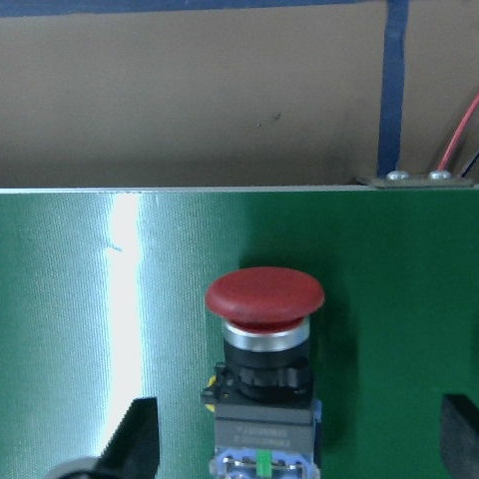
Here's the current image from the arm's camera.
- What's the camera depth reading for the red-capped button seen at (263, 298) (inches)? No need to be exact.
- 6 inches
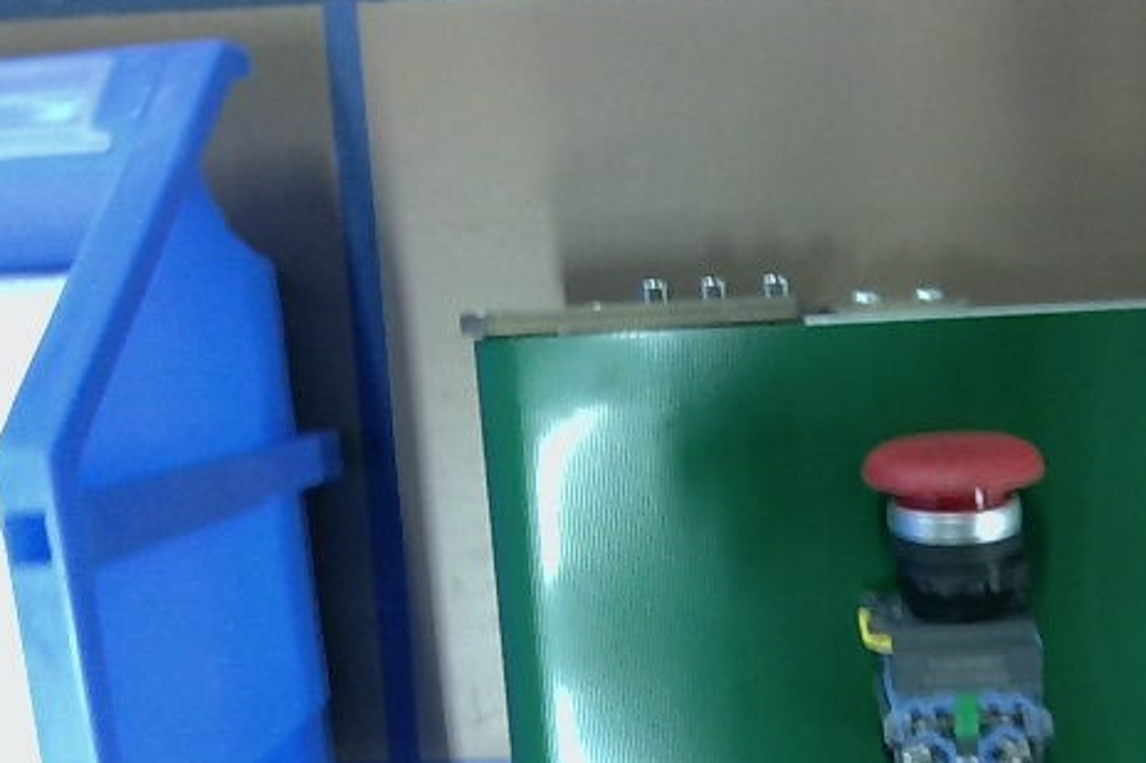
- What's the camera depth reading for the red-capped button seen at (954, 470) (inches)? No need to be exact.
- 10 inches
